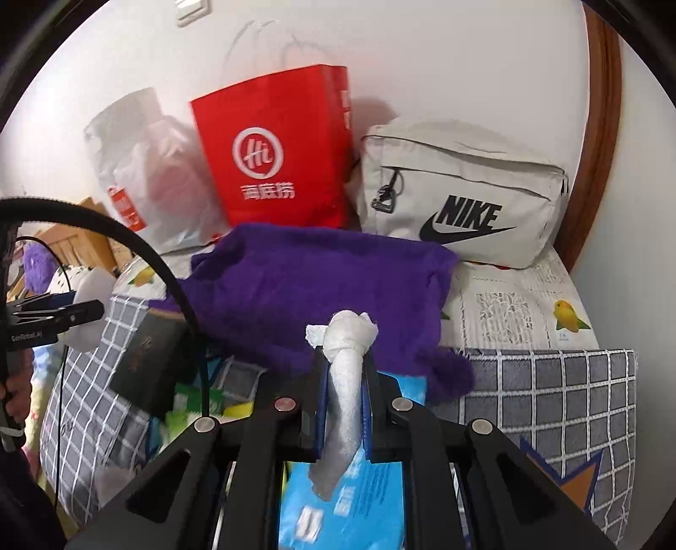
Along the camera's viewing axis, point (261, 471) is 48 mm out.
Out of point (265, 415) and point (369, 147), closest to the camera is point (265, 415).
Of the pair point (344, 170) and point (525, 338), the one farther out is point (344, 170).
In this image, the depth of point (418, 191) is roughly 322 mm.
The estimated distance from point (265, 415) to point (344, 170) is 375 mm.
The range from the camera to point (348, 69) is 333 mm.
Going straight from point (525, 338) to point (418, 191) covers 237 mm.
